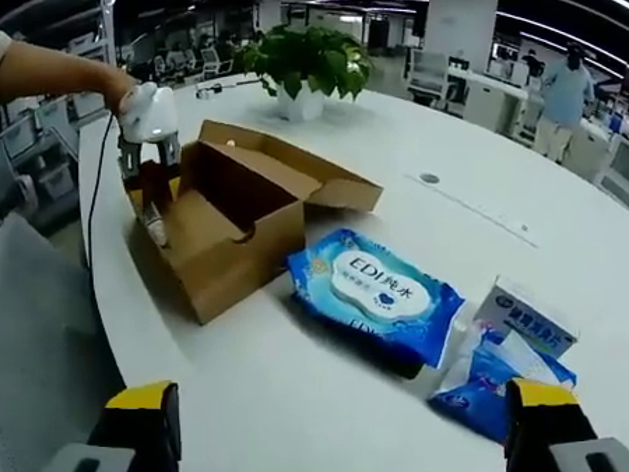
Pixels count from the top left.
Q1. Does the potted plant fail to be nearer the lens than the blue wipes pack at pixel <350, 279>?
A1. Yes.

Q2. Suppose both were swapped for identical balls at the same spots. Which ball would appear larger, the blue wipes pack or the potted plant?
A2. The blue wipes pack.

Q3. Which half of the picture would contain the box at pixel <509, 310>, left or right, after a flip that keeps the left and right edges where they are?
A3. Right.

